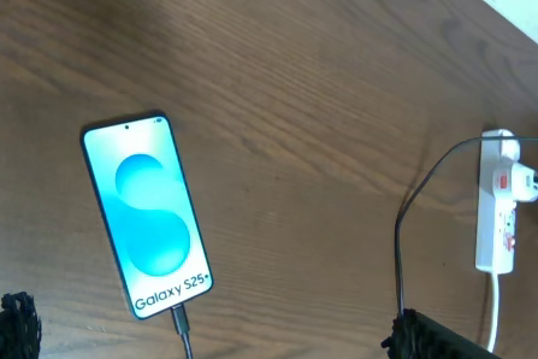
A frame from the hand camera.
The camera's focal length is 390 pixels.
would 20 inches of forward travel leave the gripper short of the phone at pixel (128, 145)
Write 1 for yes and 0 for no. 0
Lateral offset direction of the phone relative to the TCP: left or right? Left.
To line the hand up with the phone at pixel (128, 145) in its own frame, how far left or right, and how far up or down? Left by 2.7 inches, down by 1.1 inches.
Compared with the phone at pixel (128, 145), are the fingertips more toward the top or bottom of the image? Bottom.
